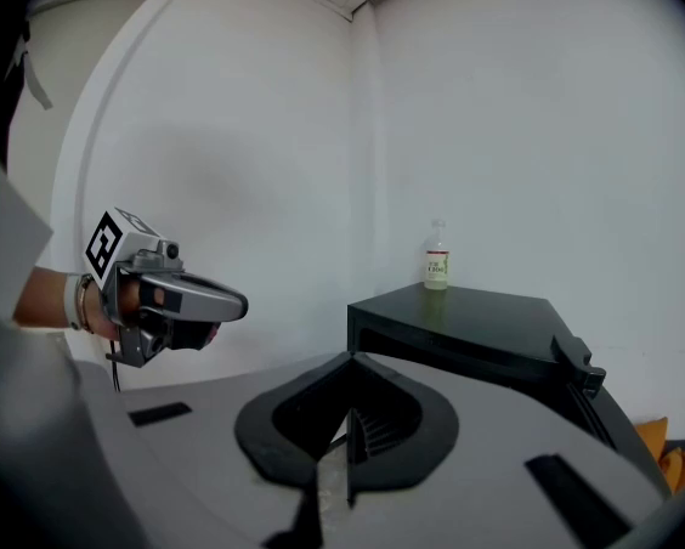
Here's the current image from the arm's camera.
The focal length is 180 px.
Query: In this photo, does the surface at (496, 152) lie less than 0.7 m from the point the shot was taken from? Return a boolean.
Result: True
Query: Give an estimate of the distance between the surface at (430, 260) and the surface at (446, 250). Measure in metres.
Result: About 0.056 m.
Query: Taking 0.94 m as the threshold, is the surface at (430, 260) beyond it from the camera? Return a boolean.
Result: False
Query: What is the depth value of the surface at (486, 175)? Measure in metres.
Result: About 0.395 m.
